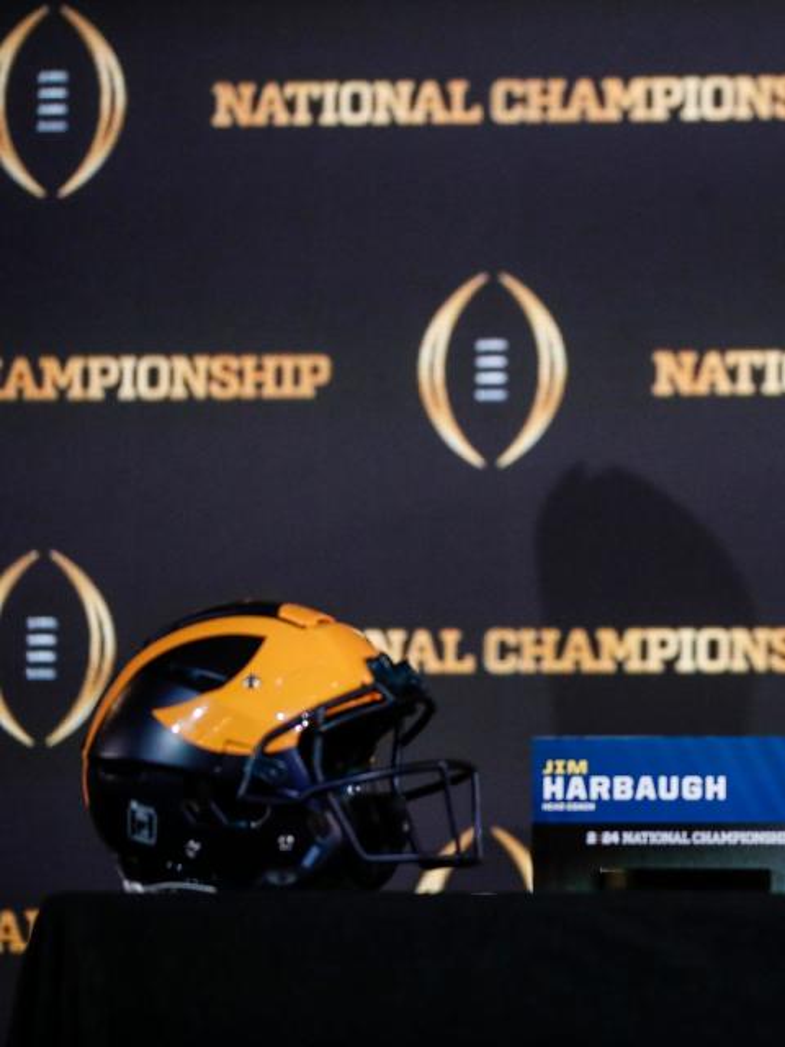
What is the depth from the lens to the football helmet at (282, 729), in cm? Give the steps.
Opposite edges: (81, 774), (479, 777)
True size across the view ≈ 33.0 cm
Size in pixels = √((479 − 81)² + (777 − 774)²) = 398 px
Focal length ≈ 7200 px
Depth = focal length × true size ÷ size in pixels = 7200 × 33.0 ÷ 398 = 597.0 cm
